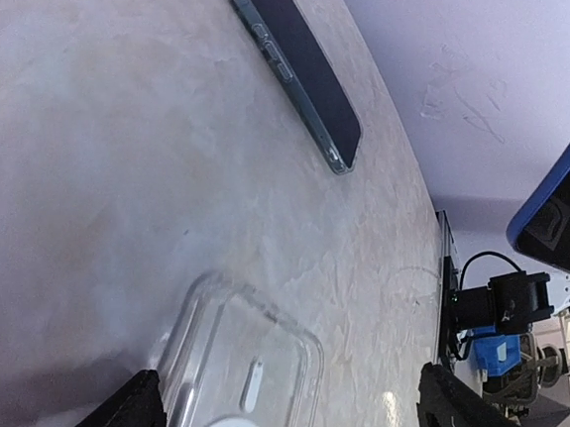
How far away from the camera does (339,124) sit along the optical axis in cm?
24.4

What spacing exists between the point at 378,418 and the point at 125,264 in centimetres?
21.9

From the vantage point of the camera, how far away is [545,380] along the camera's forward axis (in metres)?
1.628

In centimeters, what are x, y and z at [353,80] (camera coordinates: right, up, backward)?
(7.0, 13.5, -33.6)

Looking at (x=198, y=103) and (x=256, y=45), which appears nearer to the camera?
(x=198, y=103)

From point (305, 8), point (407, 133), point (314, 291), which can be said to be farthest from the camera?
point (407, 133)

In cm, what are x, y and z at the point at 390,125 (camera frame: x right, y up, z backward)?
(13.1, 11.0, -41.5)

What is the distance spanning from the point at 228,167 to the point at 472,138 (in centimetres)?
52.0

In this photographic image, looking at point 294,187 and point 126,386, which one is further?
point 294,187

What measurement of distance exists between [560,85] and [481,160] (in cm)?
19.7

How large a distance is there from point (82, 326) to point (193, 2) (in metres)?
0.157

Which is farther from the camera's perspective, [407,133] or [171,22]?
[407,133]

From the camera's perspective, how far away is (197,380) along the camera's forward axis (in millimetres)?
112

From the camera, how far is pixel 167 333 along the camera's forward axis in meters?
0.108

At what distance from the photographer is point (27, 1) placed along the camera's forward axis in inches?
3.16

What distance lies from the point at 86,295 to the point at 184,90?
9.2 cm

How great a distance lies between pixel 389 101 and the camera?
452 mm

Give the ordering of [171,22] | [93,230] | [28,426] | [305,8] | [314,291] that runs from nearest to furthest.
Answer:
[28,426] → [93,230] → [171,22] → [314,291] → [305,8]

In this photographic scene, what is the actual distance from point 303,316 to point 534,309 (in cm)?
39.0

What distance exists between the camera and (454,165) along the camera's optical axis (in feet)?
1.865

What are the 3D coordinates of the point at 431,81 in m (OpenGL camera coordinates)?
(0.236, 0.212, -0.504)

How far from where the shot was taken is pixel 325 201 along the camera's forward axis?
0.221m

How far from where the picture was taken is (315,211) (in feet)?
0.684
